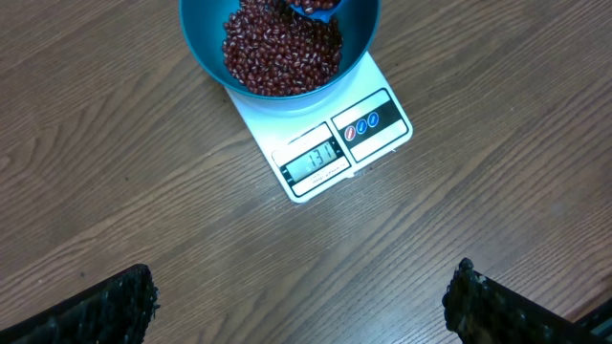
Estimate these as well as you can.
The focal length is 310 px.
Input: In the left-right direction, how far is the blue bowl @ x=205, y=13 from the fingers in centimetres? No need to be exact. Answer in a sentence.
Output: In the left-right direction, the blue bowl @ x=205, y=13 is displaced from the claw by 10 centimetres left.
Input: After going 10 centimetres forward, am I still short of the blue bowl @ x=205, y=13? Answer yes or no.
Output: yes
Input: By how much should the gripper move forward to bring its tips level with the white scale @ x=323, y=133 in centimetres? No need to be exact. Answer in a sentence.
Output: Projected onto the approach axis, the distance from the fingertips to the white scale @ x=323, y=133 comes to 25 centimetres.
Input: how far sideways is the white scale @ x=323, y=133 from the tool tip
Measure in centimetres. No need to be exact. Answer in a sentence.
Output: In the left-right direction, the white scale @ x=323, y=133 is displaced from the claw by 2 centimetres right.
Input: find the forward offset of the display @ x=321, y=156 from the fingertips along the tool axis
Measure in centimetres. No need to be exact. Answer in a sentence.
Output: Looking down the gripper's axis, the fingertips are behind the display @ x=321, y=156 by 24 centimetres.
